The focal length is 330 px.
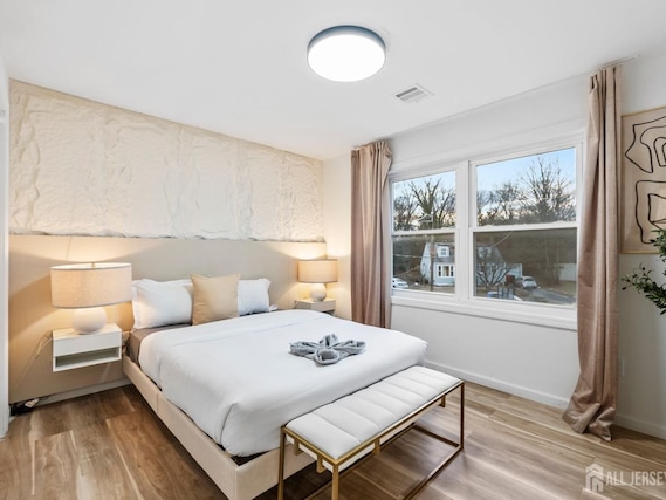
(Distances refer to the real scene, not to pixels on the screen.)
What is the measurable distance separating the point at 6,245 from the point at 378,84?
2786mm

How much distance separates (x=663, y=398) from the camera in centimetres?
214

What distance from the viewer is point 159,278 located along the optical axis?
3106 millimetres

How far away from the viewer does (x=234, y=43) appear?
2040mm

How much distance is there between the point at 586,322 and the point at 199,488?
8.61 ft

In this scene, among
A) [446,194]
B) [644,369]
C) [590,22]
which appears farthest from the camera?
[446,194]

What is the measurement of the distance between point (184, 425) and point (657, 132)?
3379 millimetres

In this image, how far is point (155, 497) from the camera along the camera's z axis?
1.63m

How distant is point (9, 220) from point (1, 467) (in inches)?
64.5

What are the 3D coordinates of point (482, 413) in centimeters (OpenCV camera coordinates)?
(112, 123, 248)

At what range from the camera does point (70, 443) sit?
6.82ft

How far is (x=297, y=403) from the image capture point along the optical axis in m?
1.60

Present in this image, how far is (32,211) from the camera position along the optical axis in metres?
2.53

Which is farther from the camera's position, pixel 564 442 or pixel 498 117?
pixel 498 117

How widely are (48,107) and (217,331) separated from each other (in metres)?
2.19

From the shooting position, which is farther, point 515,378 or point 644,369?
point 515,378

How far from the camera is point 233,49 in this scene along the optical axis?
82.5 inches

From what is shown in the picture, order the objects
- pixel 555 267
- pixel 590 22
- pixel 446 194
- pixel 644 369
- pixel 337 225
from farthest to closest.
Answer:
pixel 337 225, pixel 446 194, pixel 555 267, pixel 644 369, pixel 590 22

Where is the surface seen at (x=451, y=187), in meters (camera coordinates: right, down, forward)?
(1.21, -0.64, 3.40)

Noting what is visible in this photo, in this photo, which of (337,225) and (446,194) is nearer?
(446,194)

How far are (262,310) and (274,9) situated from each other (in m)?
2.51

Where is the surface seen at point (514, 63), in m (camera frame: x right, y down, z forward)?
(1.22, -1.25, 2.22)

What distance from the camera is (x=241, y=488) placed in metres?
1.42
